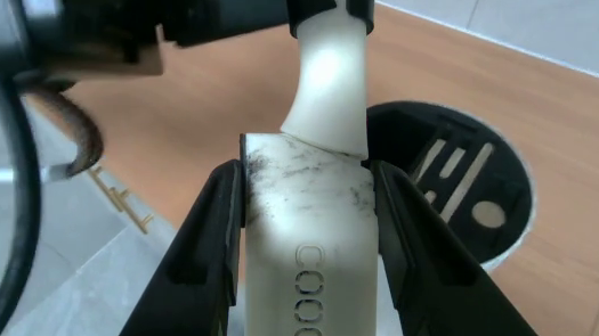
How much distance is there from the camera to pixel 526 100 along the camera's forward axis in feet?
1.961

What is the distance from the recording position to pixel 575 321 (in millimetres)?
391

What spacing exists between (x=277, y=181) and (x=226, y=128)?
49.4 cm

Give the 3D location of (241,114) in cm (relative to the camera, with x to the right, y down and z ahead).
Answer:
(-9.8, -9.0, 62.4)

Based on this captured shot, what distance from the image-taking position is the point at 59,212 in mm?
1087

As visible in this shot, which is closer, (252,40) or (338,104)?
(338,104)

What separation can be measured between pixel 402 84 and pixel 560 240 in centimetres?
33.0

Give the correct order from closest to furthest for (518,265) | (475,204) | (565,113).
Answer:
(475,204)
(518,265)
(565,113)

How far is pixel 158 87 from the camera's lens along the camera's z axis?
2.249ft

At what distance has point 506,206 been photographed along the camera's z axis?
25.1 cm

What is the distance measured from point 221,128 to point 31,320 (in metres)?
1.200

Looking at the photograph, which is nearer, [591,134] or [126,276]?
[591,134]

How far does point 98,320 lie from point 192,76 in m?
0.994

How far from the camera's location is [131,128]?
0.617 meters

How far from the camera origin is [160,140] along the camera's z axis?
1.944 ft

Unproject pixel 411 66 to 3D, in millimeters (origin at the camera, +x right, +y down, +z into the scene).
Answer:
(199, -180, 671)

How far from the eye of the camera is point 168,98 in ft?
2.171

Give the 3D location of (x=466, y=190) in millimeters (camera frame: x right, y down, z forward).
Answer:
(117, 16, 263)

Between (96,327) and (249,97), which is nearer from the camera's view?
(249,97)

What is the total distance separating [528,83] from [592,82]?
0.305ft

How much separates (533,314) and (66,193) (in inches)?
46.14

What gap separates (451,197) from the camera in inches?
10.32

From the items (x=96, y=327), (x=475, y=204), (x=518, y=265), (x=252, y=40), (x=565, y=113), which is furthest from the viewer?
(x=96, y=327)
